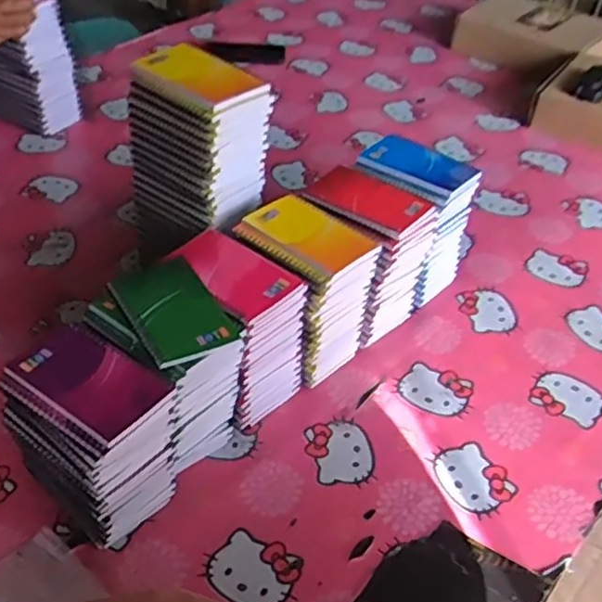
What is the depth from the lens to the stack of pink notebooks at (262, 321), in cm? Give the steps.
Edge pixels: (206, 231), (278, 408)
Real span across the view ≈ 20.8 cm
Span in pixels = √((278 − 206)² + (408 − 231)²) = 191 px
Focal length ≈ 700 px
Distance = focal length × real span ÷ span in pixels = 700 × 20.8 ÷ 191 = 76.2 cm
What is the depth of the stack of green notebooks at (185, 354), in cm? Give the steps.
Edge pixels: (124, 274), (225, 444)
Real span across the view ≈ 20.0 cm
Span in pixels = √((225 − 124)² + (444 − 274)²) = 198 px
Distance = focal length × real span ÷ span in pixels = 700 × 20.0 ÷ 198 = 70.7 cm
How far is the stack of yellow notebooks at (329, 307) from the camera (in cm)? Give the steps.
Edge pixels: (276, 199), (351, 359)
Real span across the view ≈ 20.3 cm
Span in pixels = √((351 − 276)² + (359 − 199)²) = 177 px
Distance = focal length × real span ÷ span in pixels = 700 × 20.3 ÷ 177 = 80.3 cm
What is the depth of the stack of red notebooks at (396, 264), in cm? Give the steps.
Edge pixels: (337, 166), (398, 326)
Real span across the view ≈ 20.9 cm
Span in pixels = √((398 − 337)² + (326 − 166)²) = 171 px
Distance = focal length × real span ÷ span in pixels = 700 × 20.9 ÷ 171 = 85.6 cm
